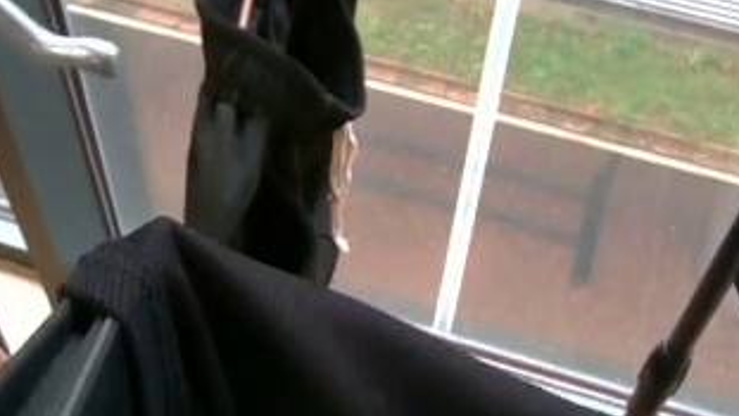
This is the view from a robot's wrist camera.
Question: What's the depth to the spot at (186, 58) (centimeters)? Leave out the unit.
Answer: 120.9

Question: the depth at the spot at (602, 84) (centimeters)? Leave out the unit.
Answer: 110.5

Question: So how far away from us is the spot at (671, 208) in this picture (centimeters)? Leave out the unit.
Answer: 123.1

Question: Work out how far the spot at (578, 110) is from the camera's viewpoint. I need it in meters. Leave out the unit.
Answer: 1.142

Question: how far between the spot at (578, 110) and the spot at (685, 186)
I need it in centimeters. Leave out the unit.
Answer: 22.2

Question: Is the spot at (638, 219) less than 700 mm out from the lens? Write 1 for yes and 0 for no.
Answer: 0

